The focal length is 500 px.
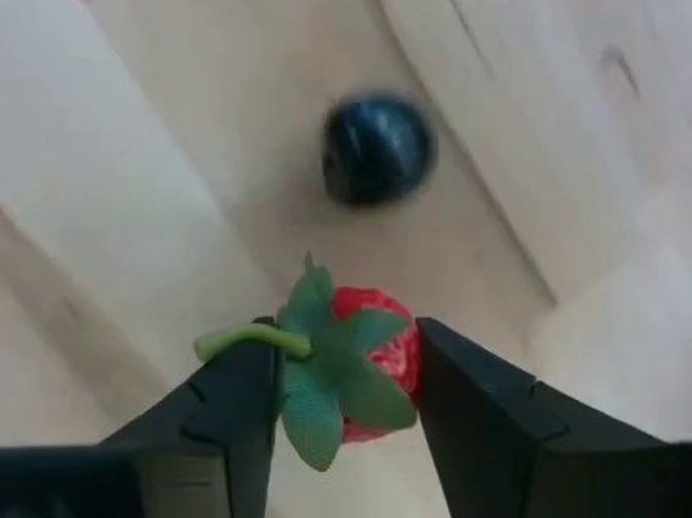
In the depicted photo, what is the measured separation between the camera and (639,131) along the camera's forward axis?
0.121m

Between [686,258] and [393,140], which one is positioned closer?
[393,140]

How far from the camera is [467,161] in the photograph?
0.119 metres

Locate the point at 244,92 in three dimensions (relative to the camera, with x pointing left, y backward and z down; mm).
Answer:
(23, -112, -38)

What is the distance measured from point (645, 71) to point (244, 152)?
0.094 meters

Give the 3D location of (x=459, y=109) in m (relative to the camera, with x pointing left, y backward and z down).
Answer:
(-0.026, -0.117, -0.034)

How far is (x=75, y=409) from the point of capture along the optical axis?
124 mm

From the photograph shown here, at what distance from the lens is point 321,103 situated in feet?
0.375

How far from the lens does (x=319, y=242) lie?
0.120 meters

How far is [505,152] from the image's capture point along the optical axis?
120 mm

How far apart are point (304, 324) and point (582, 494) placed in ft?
0.173

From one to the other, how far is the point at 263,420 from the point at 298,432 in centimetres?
1.5

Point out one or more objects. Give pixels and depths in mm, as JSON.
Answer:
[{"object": "dark berry", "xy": [379, 146], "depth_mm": 100}, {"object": "leaf cap", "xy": [312, 382], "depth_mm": 89}, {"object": "red strawberry", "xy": [378, 356], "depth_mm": 89}]

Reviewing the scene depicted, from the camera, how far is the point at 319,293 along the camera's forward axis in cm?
9.8

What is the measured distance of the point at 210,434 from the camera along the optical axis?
58 mm

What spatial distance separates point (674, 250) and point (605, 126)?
0.036 meters
